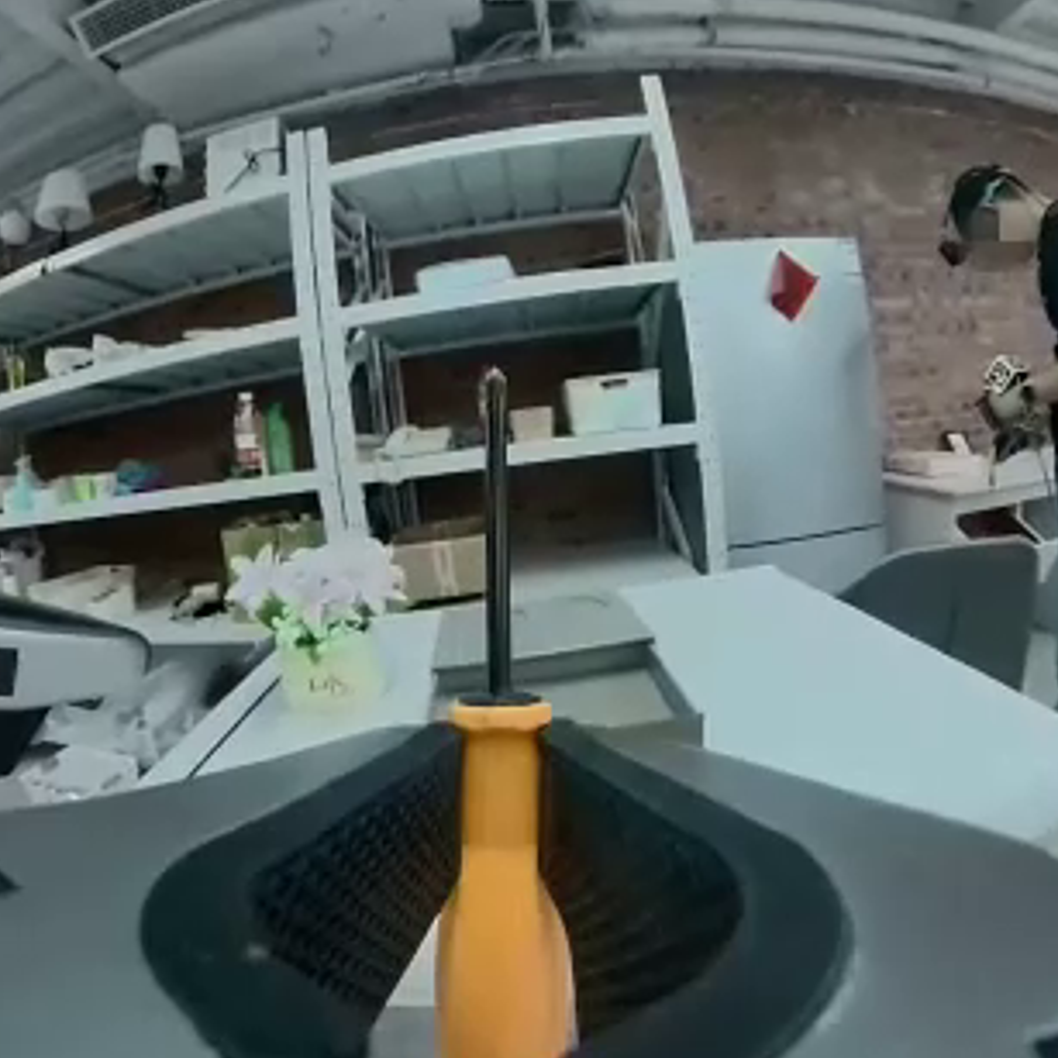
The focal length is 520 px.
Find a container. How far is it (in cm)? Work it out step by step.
Pixel: (601, 401)
Endpoints: (567, 407), (660, 398)
Apparent size = √((660 - 567)² + (407 - 398)²) = 93 px
Real size ≈ 24.0 cm
Distance from the camera = focal length × real size / apparent size = 520 × 24.0 / 93 = 134.2 cm
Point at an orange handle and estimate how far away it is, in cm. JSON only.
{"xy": [501, 945], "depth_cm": 9.7}
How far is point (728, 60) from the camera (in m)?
1.686
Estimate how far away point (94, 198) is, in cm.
198.6
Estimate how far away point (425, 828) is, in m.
0.089
